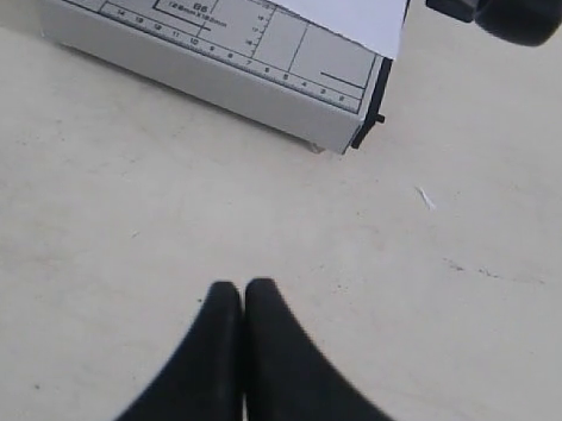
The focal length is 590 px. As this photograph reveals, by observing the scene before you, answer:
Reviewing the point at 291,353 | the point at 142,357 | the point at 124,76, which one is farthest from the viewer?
the point at 124,76

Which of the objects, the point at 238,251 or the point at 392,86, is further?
the point at 392,86

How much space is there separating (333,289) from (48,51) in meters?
0.205

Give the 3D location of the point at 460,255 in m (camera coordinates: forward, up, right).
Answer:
(0.315, -0.023, 0.092)

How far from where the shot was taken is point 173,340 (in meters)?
0.261

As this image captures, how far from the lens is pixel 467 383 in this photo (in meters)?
0.282

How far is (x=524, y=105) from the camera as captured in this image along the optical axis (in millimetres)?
379

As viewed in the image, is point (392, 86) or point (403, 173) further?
point (392, 86)

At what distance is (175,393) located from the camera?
0.258ft

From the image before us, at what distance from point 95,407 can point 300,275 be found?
108 mm

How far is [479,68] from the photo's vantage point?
38.7 cm

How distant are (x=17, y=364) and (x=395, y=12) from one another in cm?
26.7

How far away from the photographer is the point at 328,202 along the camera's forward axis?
1.027 feet

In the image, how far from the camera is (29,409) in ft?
0.771

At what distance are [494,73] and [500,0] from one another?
0.263 meters

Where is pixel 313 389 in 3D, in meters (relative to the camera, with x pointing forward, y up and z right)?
(0.080, -0.023, 0.004)

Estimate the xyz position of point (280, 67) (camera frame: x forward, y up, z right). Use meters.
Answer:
(0.300, 0.074, 0.000)

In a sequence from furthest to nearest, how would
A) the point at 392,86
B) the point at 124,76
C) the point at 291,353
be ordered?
the point at 392,86
the point at 124,76
the point at 291,353

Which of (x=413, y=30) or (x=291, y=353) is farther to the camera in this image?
(x=413, y=30)

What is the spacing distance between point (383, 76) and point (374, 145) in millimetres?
43

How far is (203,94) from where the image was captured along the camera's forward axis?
316 mm

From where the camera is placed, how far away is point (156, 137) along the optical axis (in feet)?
1.014

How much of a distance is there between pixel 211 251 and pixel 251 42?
11.2 cm
